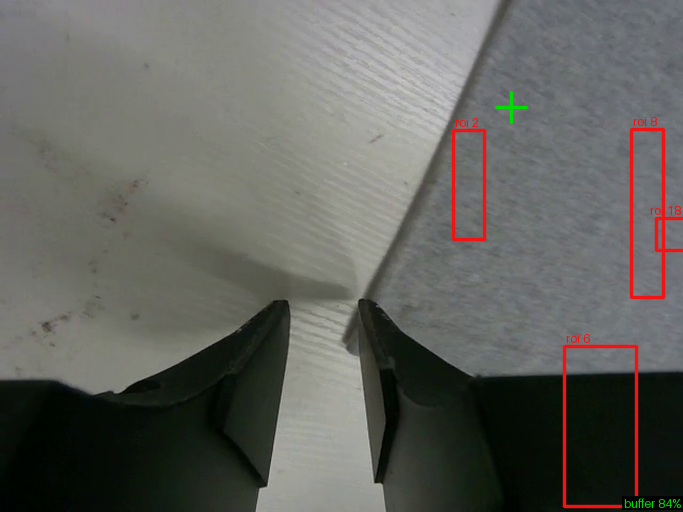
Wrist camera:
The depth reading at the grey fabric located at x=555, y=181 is 164 millimetres.
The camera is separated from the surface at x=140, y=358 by 147 millimetres.
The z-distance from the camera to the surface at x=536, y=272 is 179 millimetres.
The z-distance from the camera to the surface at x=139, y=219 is 130 millimetres.
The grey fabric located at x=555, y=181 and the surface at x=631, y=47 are 53 millimetres apart.
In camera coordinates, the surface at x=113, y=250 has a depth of 131 millimetres.
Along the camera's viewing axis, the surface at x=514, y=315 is 185 millimetres out.
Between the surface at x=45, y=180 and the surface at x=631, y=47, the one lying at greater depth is the surface at x=631, y=47.
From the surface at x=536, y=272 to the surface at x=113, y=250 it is 165 millimetres.
